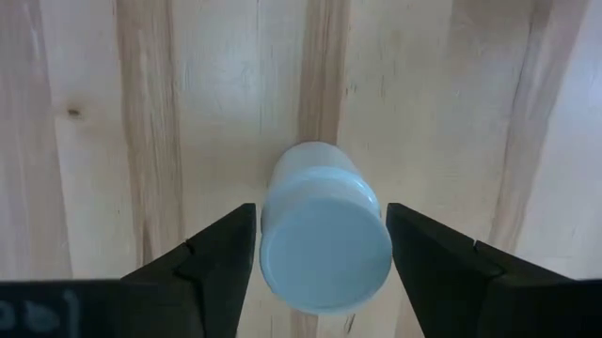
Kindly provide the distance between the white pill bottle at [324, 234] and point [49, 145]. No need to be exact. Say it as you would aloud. fourteen centimetres
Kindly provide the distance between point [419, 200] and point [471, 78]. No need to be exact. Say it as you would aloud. six centimetres
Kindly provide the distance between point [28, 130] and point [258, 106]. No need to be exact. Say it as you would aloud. eleven centimetres
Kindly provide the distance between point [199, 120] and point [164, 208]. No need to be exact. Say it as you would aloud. five centimetres
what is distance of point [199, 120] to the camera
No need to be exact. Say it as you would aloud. fourteen centimetres
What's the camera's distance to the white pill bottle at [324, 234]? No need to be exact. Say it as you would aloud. eight centimetres
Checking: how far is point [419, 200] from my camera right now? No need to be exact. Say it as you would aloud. fifteen centimetres
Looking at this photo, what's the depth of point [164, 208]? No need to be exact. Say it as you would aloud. fifteen centimetres
